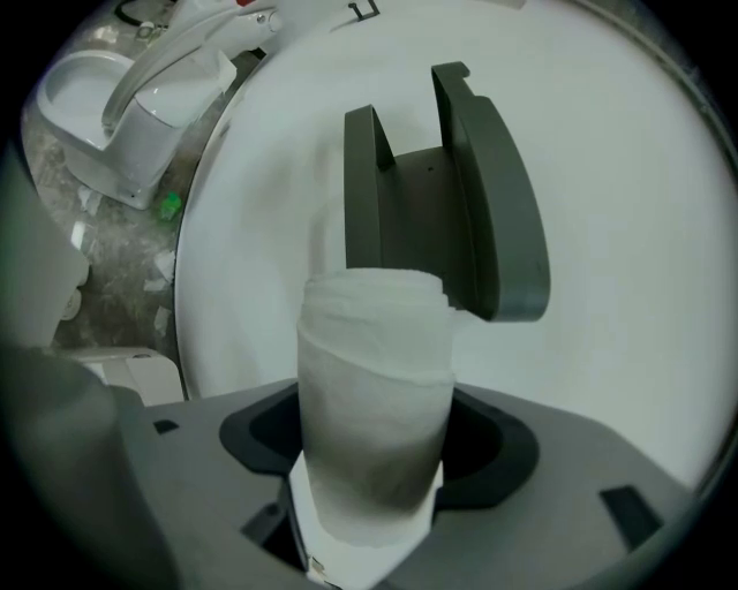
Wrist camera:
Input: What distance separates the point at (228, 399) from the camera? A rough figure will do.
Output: Close to 0.05 m.
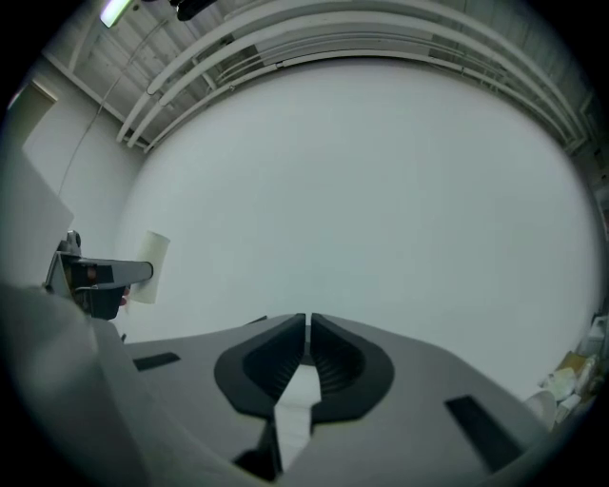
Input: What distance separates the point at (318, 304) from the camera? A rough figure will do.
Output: Close to 0.26 m.
